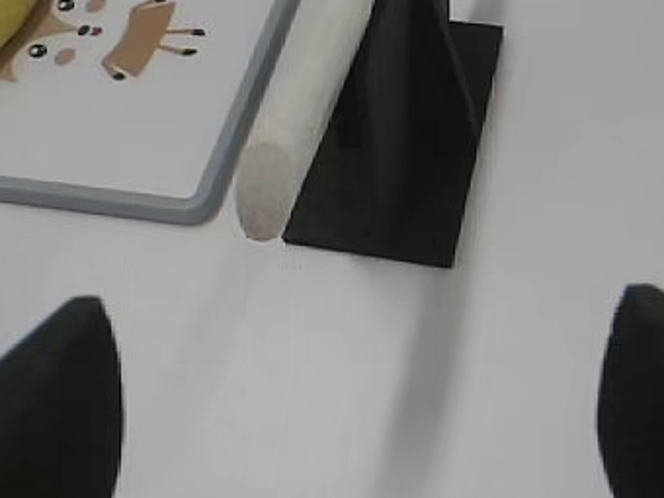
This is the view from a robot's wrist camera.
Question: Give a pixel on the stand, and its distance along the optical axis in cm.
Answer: (403, 129), 41.0 centimetres

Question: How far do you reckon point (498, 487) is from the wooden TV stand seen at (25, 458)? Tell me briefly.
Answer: I can't spot any wooden TV stand.

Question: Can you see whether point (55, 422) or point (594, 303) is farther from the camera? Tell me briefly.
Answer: Point (594, 303) sits farther back.

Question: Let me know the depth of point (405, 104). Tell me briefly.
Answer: 40.5 centimetres.

